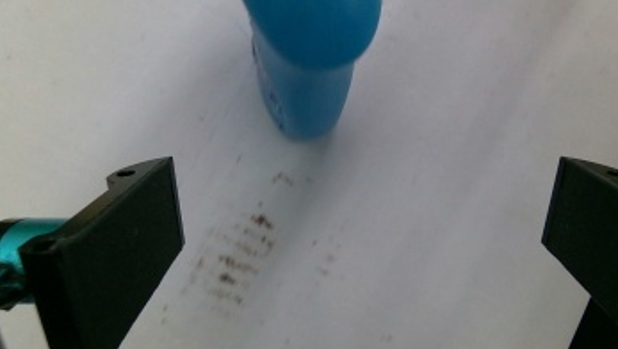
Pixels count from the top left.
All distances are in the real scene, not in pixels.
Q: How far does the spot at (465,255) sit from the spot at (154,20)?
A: about 28.4 cm
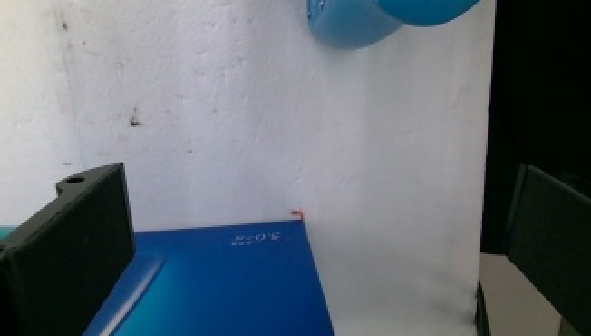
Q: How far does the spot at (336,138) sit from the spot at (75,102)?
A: about 18.3 cm
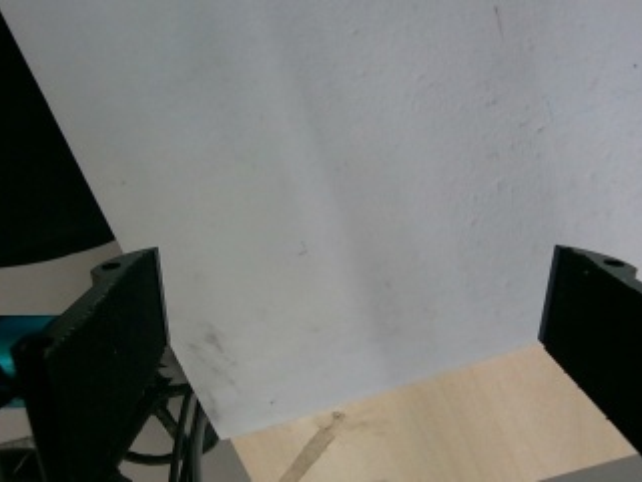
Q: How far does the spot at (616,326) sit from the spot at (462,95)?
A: about 17.7 cm
